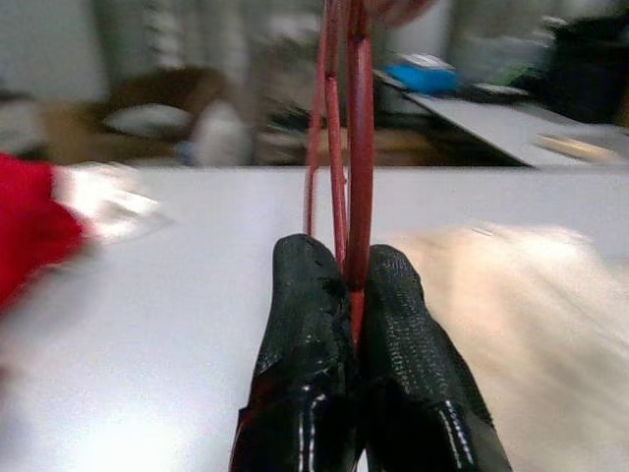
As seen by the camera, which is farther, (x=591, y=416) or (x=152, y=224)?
(x=152, y=224)

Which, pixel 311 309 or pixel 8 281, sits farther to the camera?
pixel 8 281

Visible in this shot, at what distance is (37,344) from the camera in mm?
280

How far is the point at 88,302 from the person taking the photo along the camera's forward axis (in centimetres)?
32.7

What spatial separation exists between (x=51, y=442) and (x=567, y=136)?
1.14 metres

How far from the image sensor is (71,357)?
0.27 metres

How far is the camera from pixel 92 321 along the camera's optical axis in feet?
1.01

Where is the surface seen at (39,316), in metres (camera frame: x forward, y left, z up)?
(0.304, 0.211, -0.060)

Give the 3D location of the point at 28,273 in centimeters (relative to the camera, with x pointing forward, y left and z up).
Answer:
(30.4, 22.1, -2.7)

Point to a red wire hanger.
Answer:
[356,147]

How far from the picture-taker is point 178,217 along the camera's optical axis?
1.573ft

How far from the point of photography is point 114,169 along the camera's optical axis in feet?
1.73

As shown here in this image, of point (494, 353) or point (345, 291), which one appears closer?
point (345, 291)

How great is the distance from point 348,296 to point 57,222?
341 mm

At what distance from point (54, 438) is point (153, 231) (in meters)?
0.25

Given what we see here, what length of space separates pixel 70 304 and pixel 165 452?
0.538 feet

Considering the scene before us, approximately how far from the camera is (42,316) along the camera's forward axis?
0.999ft

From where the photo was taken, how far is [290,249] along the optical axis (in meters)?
0.08
